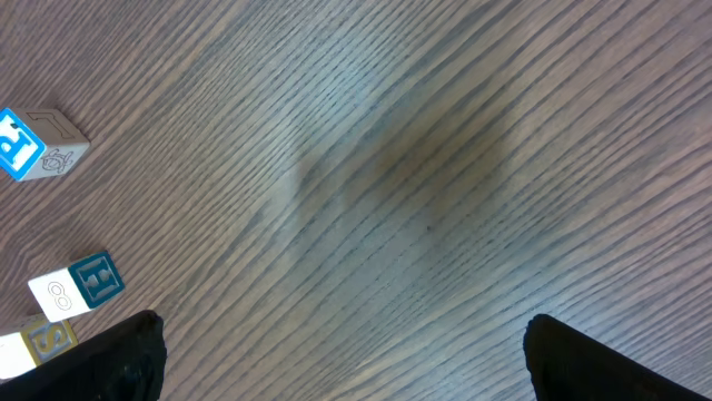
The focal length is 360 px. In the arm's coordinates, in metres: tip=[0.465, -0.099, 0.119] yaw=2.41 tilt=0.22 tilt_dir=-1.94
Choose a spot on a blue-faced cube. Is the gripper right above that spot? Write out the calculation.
Blue-faced cube: pixel (42, 143)
Where the gripper would land: (370, 212)
Offset right in the image ≈ -0.185 m
Offset up in the image ≈ 0.040 m
Image right, in the arm's axes = (cos(yaw), sin(yaw)) = (cos(2.41), sin(2.41)) = (-0.744, 0.668)
Image up, in the arm's axes = (-sin(yaw), cos(yaw)) = (-0.668, -0.744)
Move = offset right × image right + offset up × image up = -0.185 × (-0.744, 0.668) + 0.040 × (-0.668, -0.744) = (0.111, -0.153) m
Goal = tip + move = (0.465, -0.099) + (0.111, -0.153) = (0.576, -0.252) m
Distance to move = √(0.111² + (-0.153)²) = 0.189 m
Lined up (within 0.02 m)? 0.189 ≥ 0.02, so no
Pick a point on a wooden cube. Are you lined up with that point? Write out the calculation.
Wooden cube: pixel (36, 339)
Where the gripper would land: (370, 212)
Offset right in the image ≈ -0.222 m
Offset up in the image ≈ -0.090 m
Image right, in the arm's axes = (cos(yaw), sin(yaw)) = (cos(2.41), sin(2.41)) = (-0.744, 0.668)
Image up, in the arm's axes = (-sin(yaw), cos(yaw)) = (-0.668, -0.744)
Move = offset right × image right + offset up × image up = -0.222 × (-0.744, 0.668) + (-0.090) × (-0.668, -0.744) = (0.225, -0.081) m
Goal = tip + move = (0.465, -0.099) + (0.225, -0.081) = (0.690, -0.180) m
Distance to move = √(0.225² + (-0.081)²) = 0.239 m
Lined up (within 0.02 m)? 0.239 ≥ 0.02, so no
